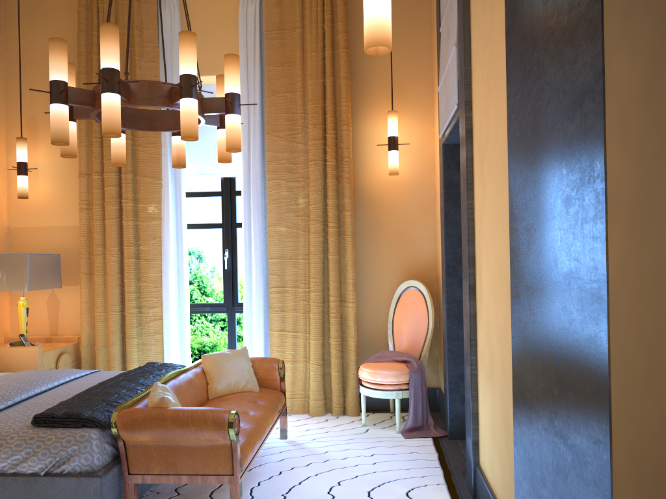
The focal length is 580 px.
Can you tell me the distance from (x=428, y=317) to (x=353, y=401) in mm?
948

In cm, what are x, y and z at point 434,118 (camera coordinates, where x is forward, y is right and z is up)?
(501, 88, 124)

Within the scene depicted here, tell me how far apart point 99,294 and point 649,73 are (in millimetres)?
4987

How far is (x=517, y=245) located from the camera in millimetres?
1295

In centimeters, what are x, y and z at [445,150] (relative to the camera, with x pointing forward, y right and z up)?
(421, 82, 81)

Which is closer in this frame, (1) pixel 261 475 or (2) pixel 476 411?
(2) pixel 476 411

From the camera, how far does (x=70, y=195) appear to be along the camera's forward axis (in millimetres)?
5258

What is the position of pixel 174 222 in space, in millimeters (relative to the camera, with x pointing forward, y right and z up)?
(5097, -1400, 346)

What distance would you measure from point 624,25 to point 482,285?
230 cm

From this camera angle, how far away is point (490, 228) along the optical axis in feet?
8.88

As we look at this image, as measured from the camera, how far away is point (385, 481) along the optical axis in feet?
11.2

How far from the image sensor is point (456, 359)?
13.8 ft

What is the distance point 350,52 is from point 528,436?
443cm

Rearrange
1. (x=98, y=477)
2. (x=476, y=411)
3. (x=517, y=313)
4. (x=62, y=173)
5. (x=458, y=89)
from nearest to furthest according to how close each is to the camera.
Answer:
(x=517, y=313) < (x=98, y=477) < (x=476, y=411) < (x=458, y=89) < (x=62, y=173)

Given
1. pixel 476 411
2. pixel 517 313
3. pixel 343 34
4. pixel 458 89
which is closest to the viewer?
pixel 517 313

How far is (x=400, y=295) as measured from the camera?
4923 millimetres

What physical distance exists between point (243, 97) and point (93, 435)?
3.23 m

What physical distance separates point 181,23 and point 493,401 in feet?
14.1

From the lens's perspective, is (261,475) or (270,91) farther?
(270,91)

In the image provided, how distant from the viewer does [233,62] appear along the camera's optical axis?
10.4 feet

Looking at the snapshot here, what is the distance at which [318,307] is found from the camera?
487 cm

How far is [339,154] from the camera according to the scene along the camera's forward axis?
4.93 metres

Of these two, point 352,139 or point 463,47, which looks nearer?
point 463,47
